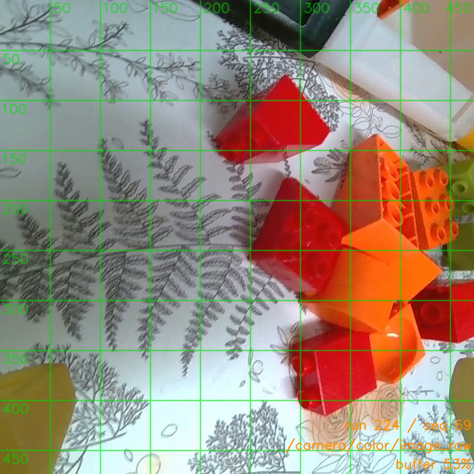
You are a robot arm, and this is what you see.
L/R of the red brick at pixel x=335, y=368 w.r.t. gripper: right
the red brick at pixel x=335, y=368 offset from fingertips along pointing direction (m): 0.06
